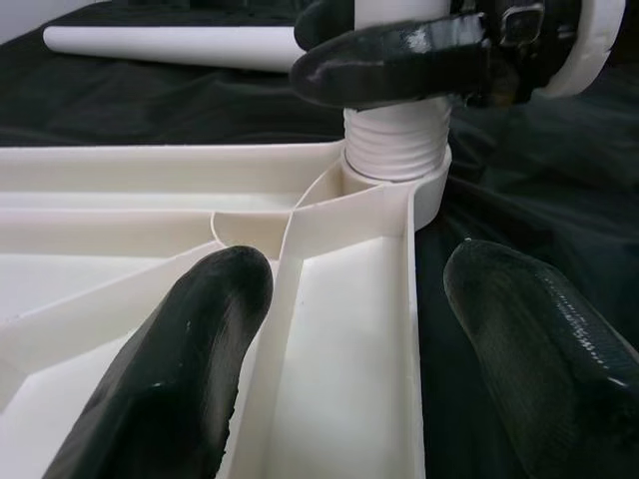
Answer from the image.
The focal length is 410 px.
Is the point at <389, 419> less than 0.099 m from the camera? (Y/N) N
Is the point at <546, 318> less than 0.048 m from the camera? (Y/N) N
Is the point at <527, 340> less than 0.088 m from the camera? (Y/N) Y
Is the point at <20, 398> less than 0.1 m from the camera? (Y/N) N
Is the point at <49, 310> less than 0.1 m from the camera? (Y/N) N
